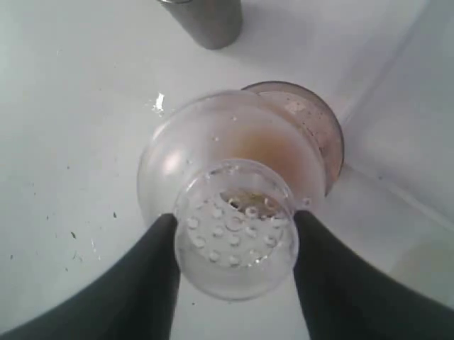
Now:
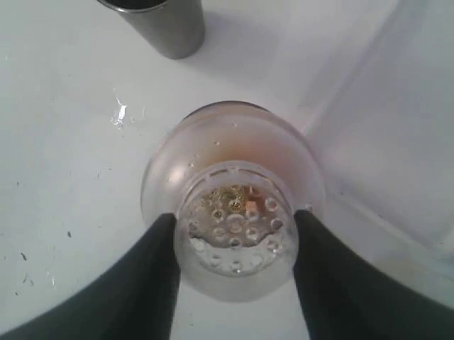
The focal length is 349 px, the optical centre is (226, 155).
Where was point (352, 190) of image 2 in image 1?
[390, 176]
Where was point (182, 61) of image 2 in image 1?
[220, 51]
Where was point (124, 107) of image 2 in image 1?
[162, 96]
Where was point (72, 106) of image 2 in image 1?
[117, 96]
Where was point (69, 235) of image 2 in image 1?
[114, 216]
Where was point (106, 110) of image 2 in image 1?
[147, 99]
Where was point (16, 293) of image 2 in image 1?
[66, 269]
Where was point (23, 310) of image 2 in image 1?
[72, 285]
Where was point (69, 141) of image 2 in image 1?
[114, 128]
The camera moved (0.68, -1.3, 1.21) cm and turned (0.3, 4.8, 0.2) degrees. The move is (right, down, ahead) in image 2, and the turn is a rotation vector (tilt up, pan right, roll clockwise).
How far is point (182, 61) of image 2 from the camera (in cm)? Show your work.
Match in image 1: (220, 51)
Lens distortion: small
With the camera's turn undone = (220, 51) rotated by (-0.3, -4.8, -0.2) degrees = (190, 53)
Shift in x = 190 - 182 = 8 px, too small to triangulate
Depth by eye: about 38.0 cm
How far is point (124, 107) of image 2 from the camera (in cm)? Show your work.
Match in image 1: (162, 96)
Lens distortion: small
With the camera's turn undone = (162, 96) rotated by (-0.3, -4.8, -0.2) degrees = (131, 97)
Shift in y = 97 - 107 = -10 px
Pixels from centre = 97 - 155 = -58 px
Depth = (focal length * move down - pixels from centre * move ahead) / shift = (349 * (-1.3) - (-58) * 1.21) / (-10) = (-453.7 - (-70.18)) / (-10) = -383.52 / (-10) = 38.4 cm
